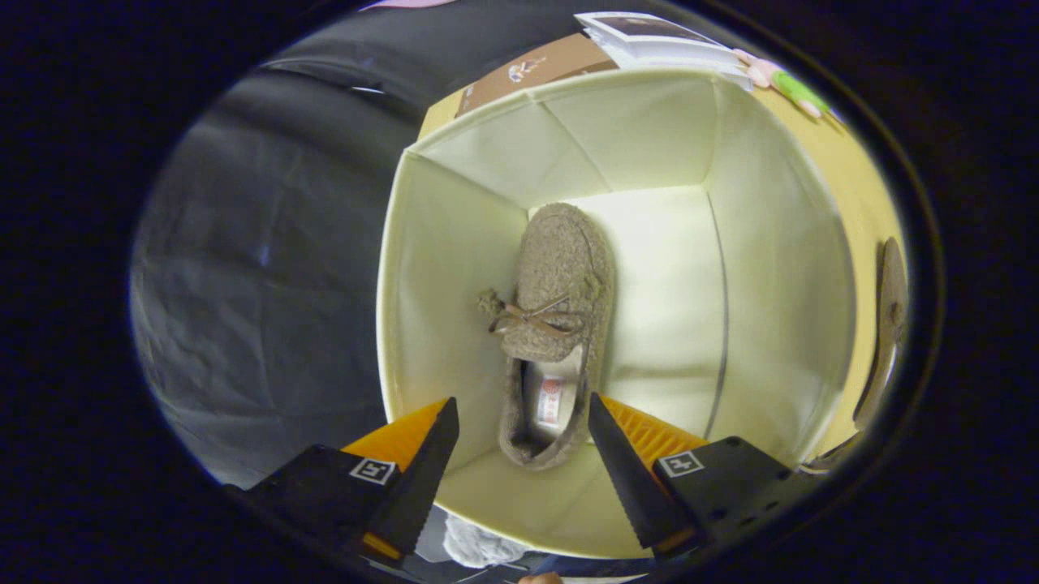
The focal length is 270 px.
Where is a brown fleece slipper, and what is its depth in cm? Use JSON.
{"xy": [553, 327], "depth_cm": 17.1}
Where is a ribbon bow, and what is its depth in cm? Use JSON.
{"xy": [514, 317], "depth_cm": 18.5}
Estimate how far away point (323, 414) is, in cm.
39.0
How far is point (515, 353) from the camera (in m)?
0.185
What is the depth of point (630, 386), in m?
0.199
